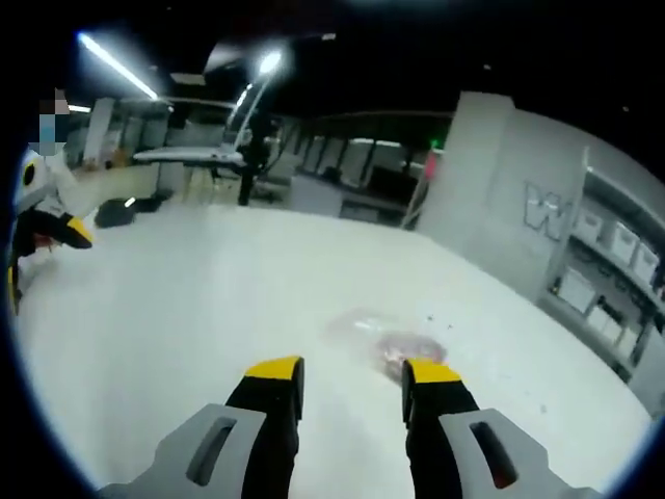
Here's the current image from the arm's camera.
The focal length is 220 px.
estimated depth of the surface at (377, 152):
358 centimeters
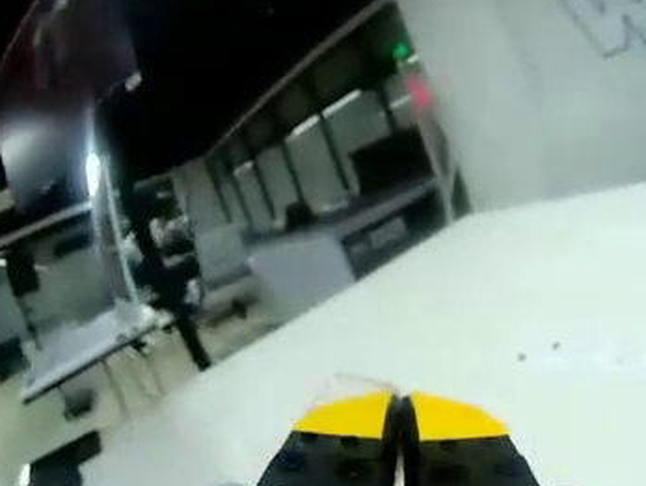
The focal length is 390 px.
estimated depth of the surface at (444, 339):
45 centimeters
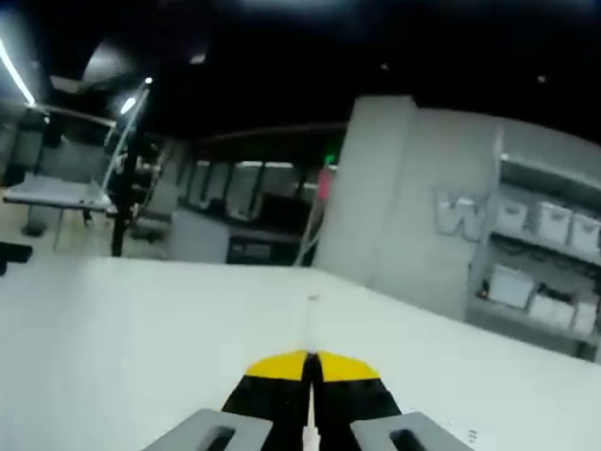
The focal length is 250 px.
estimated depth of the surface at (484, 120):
227 centimeters
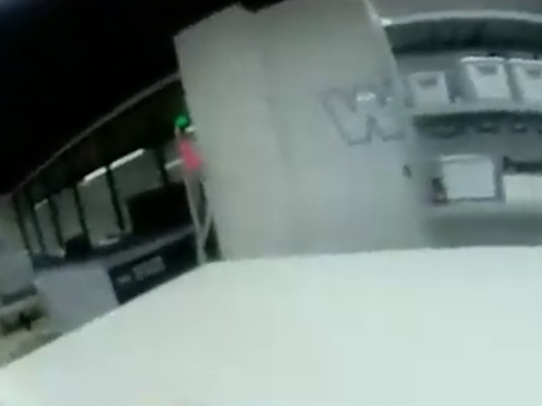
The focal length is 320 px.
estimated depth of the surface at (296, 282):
65 centimeters
